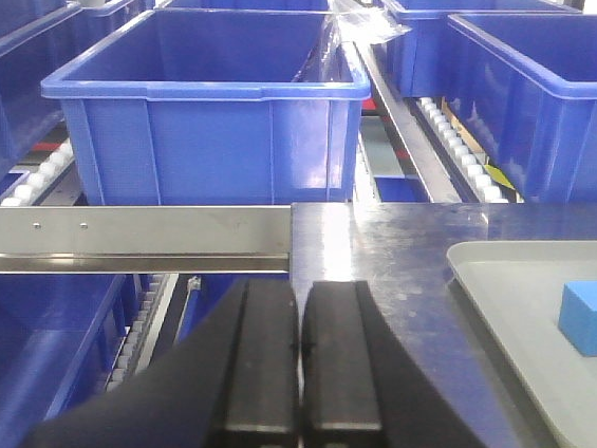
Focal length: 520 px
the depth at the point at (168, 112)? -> 555 mm
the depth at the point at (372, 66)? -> 1166 mm
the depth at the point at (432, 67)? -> 1008 mm
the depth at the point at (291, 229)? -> 526 mm
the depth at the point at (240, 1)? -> 1333 mm
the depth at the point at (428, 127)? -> 960 mm
